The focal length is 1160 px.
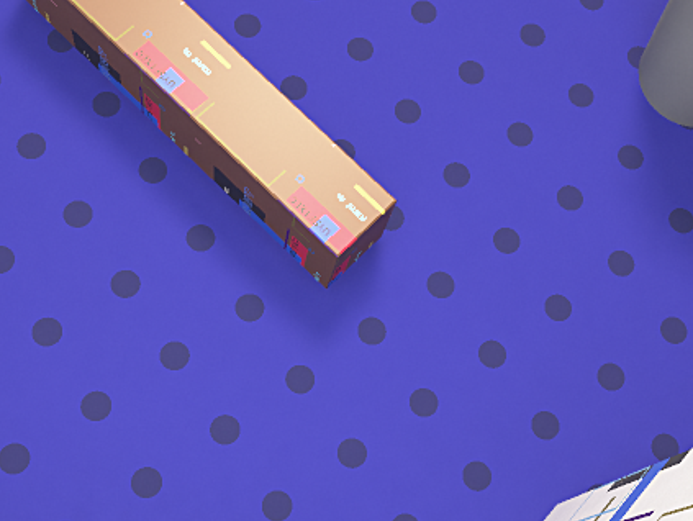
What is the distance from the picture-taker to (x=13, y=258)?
19.78 inches

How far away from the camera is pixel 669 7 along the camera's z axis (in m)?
0.519

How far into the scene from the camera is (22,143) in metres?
0.520

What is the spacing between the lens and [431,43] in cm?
56.1

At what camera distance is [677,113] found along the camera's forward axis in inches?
21.79

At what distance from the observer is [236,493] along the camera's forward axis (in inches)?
18.97

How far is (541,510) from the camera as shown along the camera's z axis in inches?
19.47

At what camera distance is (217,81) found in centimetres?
49.0

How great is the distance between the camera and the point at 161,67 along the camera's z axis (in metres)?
0.489
